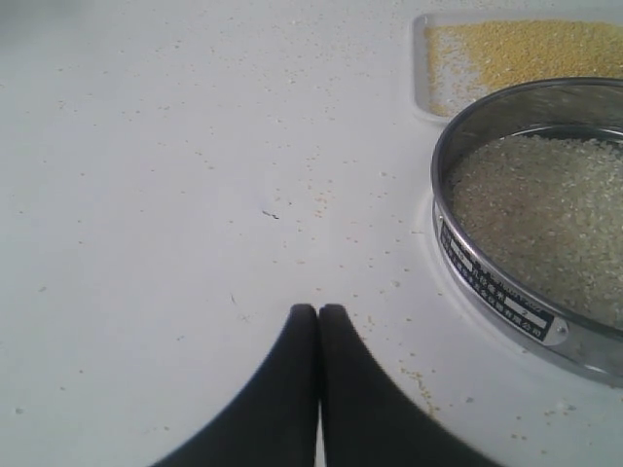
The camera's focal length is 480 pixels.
(1) Tell me which of the tray seen at 421,58 and the sieve seen at 506,303 is more distant from the lens.
Solution: tray
(2) Pick the farther one: point 434,444 or point 291,116.
Solution: point 291,116
(3) From the camera's point of view, which is nearer: point 169,394 or point 595,173?
Solution: point 169,394
(4) Which has the lower depth value, point 145,28 or point 381,269?
Solution: point 381,269
(5) Less than 140 mm between the lens and point 240,318? (Y/N)
Solution: N
